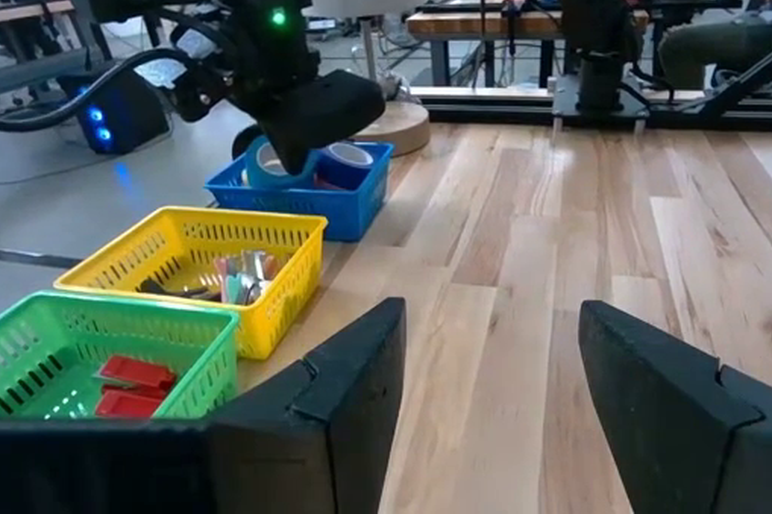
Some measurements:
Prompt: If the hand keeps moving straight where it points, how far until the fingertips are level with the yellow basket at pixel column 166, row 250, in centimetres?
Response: 28.2 cm along the approach axis.

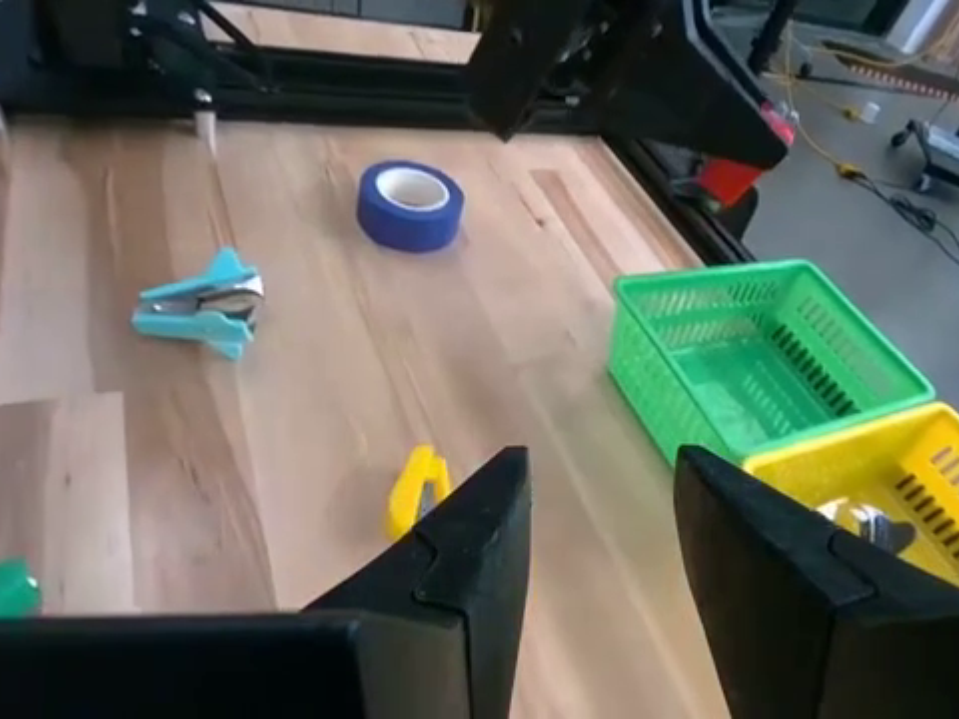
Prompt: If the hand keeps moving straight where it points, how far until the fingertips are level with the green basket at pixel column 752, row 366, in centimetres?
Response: 28.1 cm along the approach axis.

